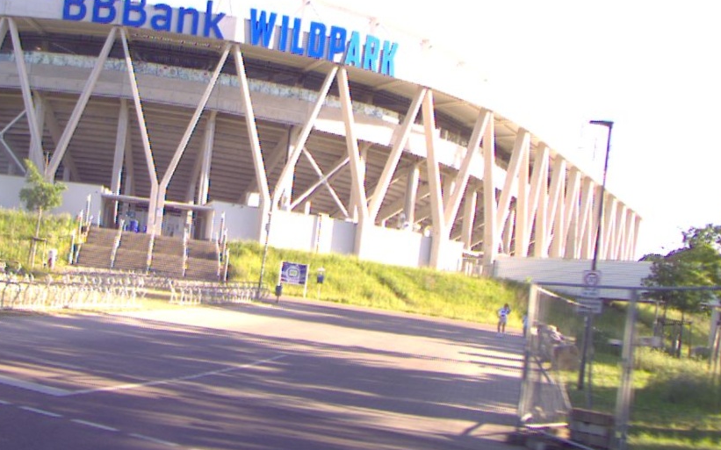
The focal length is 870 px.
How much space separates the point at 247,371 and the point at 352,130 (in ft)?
215

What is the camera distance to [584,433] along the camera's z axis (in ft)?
37.7

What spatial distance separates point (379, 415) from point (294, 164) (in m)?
65.9

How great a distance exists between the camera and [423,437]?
1088 cm

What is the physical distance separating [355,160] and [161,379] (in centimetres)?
6857

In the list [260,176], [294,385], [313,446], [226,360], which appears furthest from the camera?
[260,176]

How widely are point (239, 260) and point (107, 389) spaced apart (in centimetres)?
5818

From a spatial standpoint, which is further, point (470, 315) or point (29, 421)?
point (470, 315)

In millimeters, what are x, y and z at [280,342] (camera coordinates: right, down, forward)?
(-2178, 3068, 23309)

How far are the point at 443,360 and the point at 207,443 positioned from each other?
17.6 metres

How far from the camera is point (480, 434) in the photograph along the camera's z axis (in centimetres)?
1205

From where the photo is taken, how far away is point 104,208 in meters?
75.9

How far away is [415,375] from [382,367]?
963 mm

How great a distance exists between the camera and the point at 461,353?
2932cm

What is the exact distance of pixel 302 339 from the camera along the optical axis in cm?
2583

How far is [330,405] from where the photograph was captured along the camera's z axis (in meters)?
12.8

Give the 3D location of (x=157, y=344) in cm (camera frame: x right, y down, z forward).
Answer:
(-444, 250, 1850)

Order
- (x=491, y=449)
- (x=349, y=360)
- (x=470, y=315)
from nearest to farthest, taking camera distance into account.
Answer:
1. (x=491, y=449)
2. (x=349, y=360)
3. (x=470, y=315)

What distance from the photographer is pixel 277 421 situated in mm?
10021

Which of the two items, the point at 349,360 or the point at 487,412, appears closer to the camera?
the point at 487,412

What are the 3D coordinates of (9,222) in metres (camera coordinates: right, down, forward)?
(-28.66, -0.34, 67.59)

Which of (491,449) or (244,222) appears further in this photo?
(244,222)

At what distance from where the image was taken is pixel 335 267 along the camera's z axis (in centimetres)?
7115
